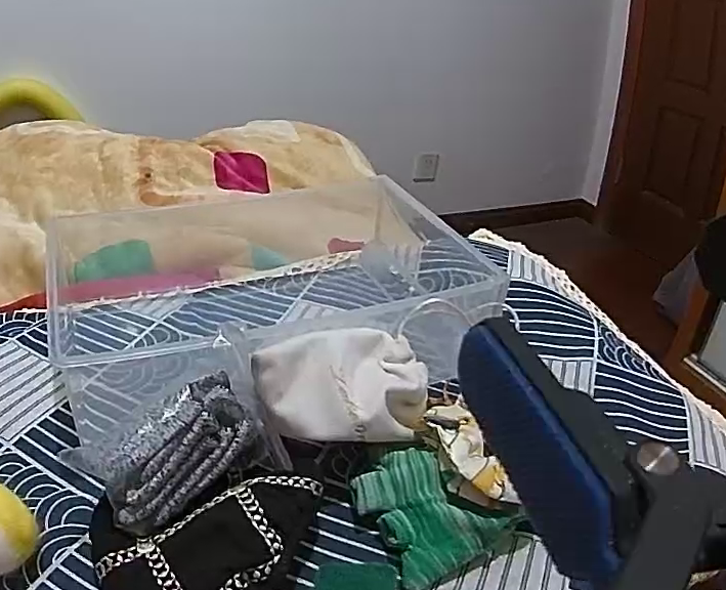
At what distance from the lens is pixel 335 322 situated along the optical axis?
0.33 meters

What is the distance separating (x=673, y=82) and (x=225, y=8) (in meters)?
1.64

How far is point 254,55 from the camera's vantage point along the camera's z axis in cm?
164.8

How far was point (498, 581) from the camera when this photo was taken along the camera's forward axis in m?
0.28

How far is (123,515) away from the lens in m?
0.26

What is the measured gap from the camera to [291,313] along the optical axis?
0.45 m

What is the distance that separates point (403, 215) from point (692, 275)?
1649 mm

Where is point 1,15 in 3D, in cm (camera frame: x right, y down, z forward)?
(-89.2, -68.1, 126.7)

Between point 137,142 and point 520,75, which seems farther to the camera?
point 520,75

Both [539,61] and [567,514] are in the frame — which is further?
[539,61]

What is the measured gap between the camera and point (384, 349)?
336mm

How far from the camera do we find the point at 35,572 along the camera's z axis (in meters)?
0.25

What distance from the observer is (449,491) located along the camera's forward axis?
303mm

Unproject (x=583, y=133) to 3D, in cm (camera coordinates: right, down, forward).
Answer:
(93.4, -60.4, 244.3)

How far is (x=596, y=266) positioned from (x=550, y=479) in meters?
2.27

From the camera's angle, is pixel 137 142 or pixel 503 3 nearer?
pixel 137 142

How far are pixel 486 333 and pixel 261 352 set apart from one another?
185 mm

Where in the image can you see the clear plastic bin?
[261,272]
